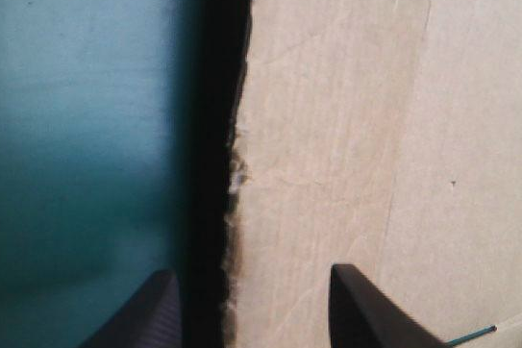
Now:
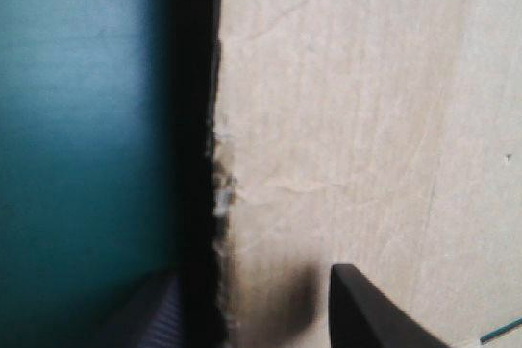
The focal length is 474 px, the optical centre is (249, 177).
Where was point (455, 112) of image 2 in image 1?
[407, 142]
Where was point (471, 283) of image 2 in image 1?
[424, 292]
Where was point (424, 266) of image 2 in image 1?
[383, 272]
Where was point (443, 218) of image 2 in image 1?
[399, 231]
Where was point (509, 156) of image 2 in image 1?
[453, 182]
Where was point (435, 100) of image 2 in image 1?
[391, 130]
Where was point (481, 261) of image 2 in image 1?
[432, 273]
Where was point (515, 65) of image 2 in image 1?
[456, 108]
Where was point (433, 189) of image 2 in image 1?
[390, 204]
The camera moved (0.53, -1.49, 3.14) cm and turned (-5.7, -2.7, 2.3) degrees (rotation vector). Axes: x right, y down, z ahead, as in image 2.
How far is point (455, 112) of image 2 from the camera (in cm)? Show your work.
Same point in image 1: (407, 142)
Lens distortion: small
With the camera's turn undone = (407, 142) rotated by (5.7, 2.7, -2.3) degrees = (432, 86)
Disparity in y = 86 − 112 = -26 px
Pixels from centre = 86 − 177 = -91 px
Depth = (focal length × move down − pixels from centre × move ahead) / disparity = (474 × (-1.49) − (-91) × 3.14) / (-26) = (-706.26 − (-285.74)) / (-26) = -420.52 / (-26) = 16.2 cm
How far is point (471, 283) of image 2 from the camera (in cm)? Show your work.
Same point in image 1: (424, 292)
Lens distortion: small
With the camera's turn undone = (424, 292) rotated by (5.7, 2.7, -2.3) degrees = (450, 237)
Disparity in y = 237 − 283 = -46 px
Pixels from centre = 237 − 177 = 60 px
Depth = (focal length × move down − pixels from centre × move ahead) / disparity = (474 × (-1.49) − 60 × 3.14) / (-46) = (-706.26 − 188.4) / (-46) = -894.66 / (-46) = 19.4 cm
